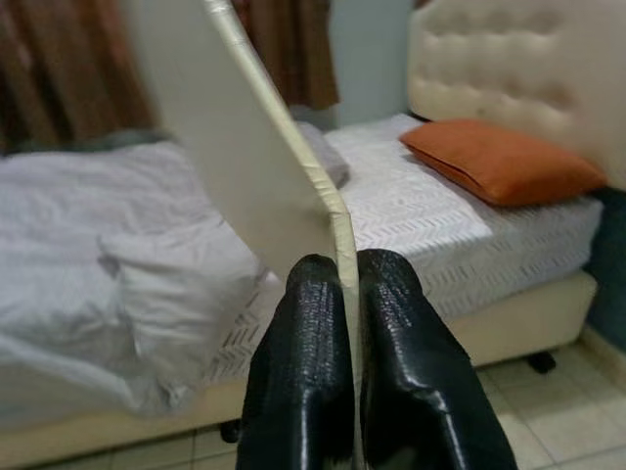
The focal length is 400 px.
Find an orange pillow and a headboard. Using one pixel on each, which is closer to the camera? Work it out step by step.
Orange pillow: at (510, 166), depth ≈ 78.1 cm
Headboard: at (535, 68), depth ≈ 91.1 cm
Compare the depths: 78.1 < 91.1
Answer: orange pillow
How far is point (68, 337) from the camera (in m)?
0.678
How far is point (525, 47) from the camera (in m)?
0.927
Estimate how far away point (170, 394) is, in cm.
66.7
